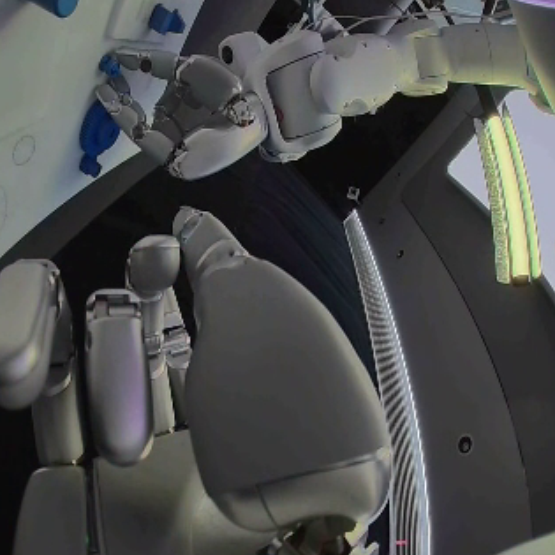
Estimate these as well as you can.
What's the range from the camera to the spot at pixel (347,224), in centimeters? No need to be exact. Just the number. 321
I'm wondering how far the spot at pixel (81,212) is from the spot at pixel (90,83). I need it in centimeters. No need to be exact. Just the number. 18
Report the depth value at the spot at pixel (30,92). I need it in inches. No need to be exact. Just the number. 3
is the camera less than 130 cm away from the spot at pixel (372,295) no
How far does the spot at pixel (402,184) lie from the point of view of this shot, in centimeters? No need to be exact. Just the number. 272
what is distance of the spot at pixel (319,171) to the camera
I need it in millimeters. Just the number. 2859
